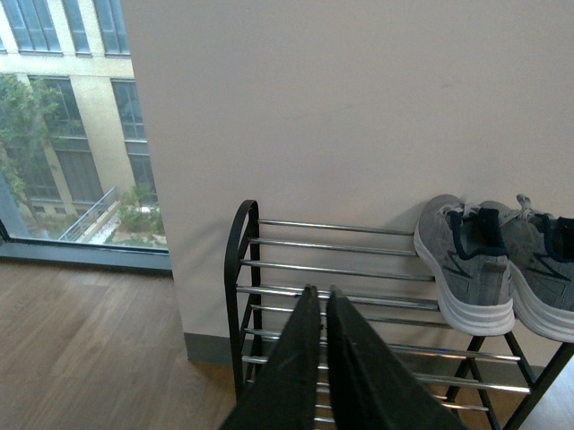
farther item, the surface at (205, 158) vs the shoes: the surface at (205, 158)
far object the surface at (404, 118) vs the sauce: not found
